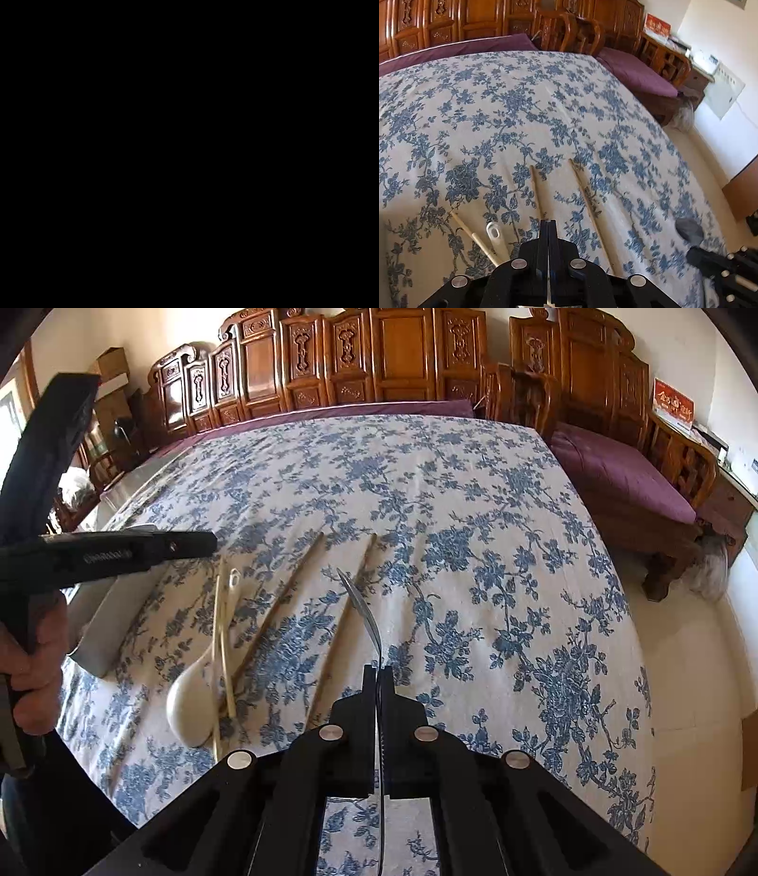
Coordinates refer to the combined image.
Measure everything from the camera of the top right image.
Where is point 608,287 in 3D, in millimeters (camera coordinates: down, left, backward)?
(50, -17, -59)

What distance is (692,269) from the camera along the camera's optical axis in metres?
0.211

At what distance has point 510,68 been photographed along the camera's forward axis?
44.0cm

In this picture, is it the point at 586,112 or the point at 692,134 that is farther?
the point at 692,134

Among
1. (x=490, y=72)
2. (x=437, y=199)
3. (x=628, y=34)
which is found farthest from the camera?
(x=628, y=34)

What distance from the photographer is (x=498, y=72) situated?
41.5 cm

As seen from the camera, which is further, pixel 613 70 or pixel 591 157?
pixel 613 70

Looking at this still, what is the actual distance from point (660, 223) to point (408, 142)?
1.374ft

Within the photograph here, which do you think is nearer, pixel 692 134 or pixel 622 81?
pixel 622 81

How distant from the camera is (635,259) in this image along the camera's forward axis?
20.7 cm

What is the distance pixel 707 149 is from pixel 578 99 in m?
1.577

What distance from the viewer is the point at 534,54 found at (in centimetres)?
53.7

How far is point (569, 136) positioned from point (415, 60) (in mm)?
947

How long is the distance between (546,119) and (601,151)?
111 millimetres

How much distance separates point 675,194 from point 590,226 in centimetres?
18.5

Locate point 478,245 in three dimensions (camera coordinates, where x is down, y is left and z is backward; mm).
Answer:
(97, 96, -172)

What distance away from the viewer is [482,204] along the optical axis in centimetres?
20.5

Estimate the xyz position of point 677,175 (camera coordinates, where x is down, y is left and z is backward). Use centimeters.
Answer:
(3.5, -22.0, -33.6)

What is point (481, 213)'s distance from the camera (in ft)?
0.644

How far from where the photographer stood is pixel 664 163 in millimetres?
346

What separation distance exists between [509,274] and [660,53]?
4.767ft

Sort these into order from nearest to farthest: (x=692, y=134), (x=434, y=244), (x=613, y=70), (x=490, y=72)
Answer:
(x=434, y=244)
(x=490, y=72)
(x=613, y=70)
(x=692, y=134)

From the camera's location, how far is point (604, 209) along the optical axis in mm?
244
